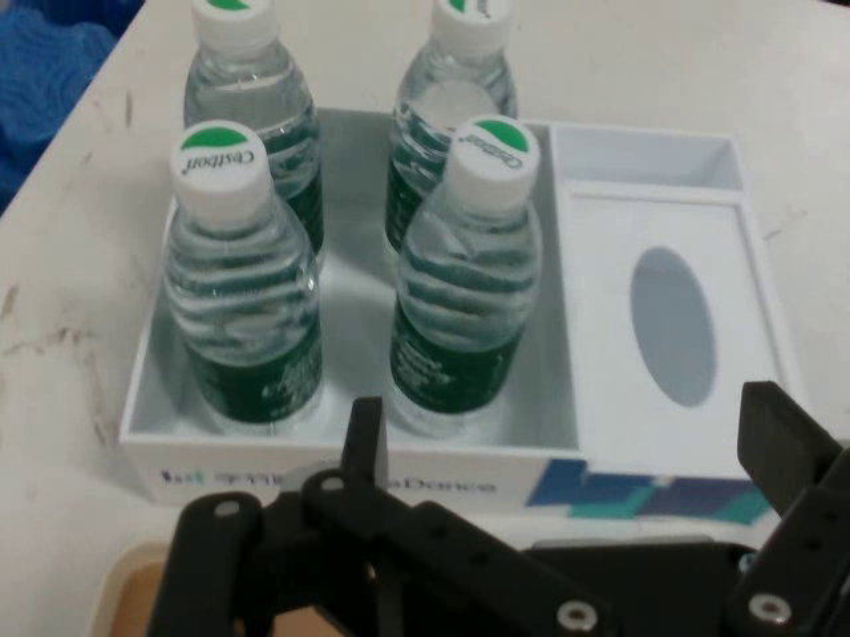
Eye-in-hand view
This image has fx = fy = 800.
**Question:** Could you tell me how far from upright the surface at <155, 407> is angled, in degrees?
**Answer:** 3

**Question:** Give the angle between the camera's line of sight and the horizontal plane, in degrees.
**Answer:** 57

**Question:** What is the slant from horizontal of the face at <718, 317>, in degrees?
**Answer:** 3

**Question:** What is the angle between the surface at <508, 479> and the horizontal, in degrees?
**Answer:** 88

